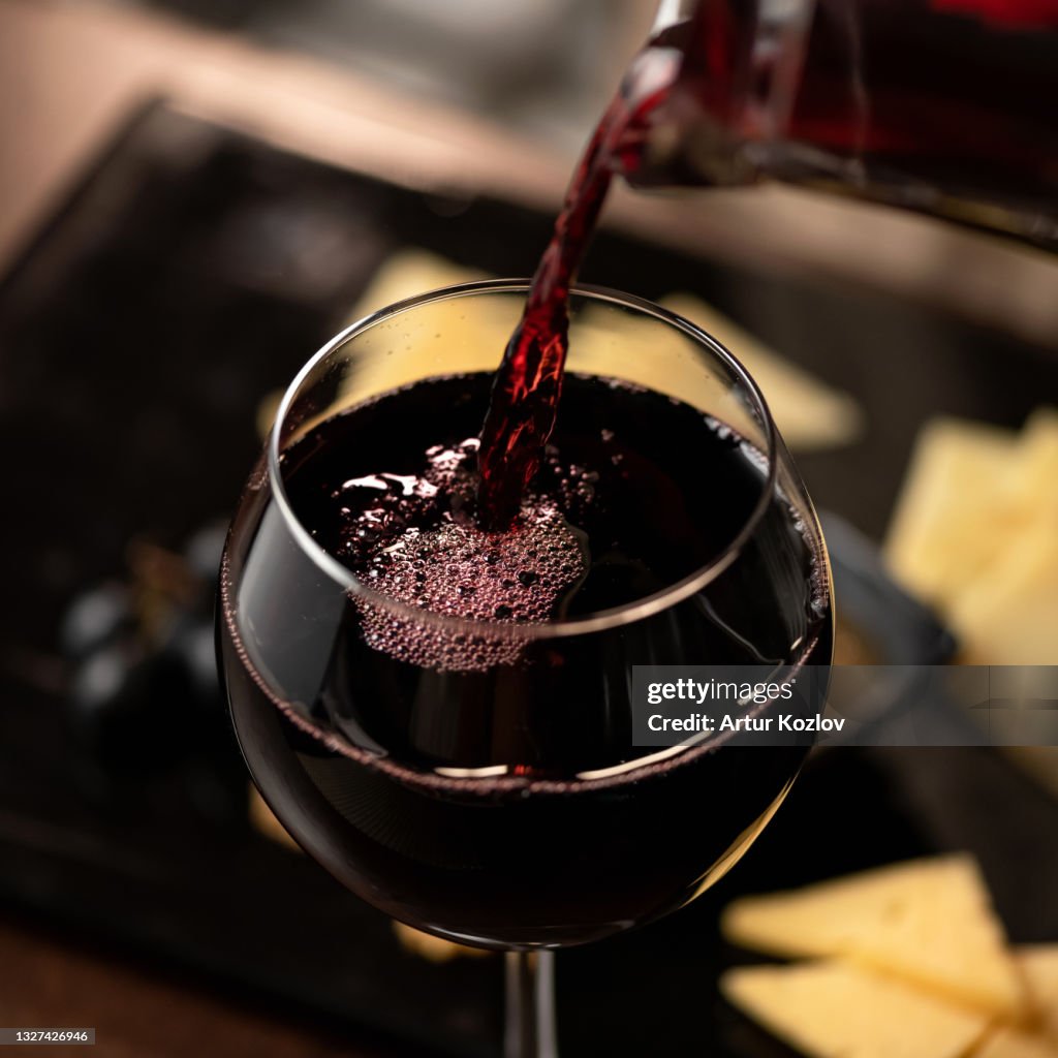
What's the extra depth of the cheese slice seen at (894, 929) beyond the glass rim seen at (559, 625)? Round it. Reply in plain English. Depth difference is 14cm.
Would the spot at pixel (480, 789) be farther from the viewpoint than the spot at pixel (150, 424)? no
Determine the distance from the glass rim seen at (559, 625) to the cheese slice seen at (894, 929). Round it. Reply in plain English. Somewhere around 17cm.
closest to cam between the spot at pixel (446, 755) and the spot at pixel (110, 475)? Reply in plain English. That would be the spot at pixel (446, 755).
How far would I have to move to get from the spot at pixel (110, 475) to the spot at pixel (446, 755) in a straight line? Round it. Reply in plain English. Best guess: 25cm.
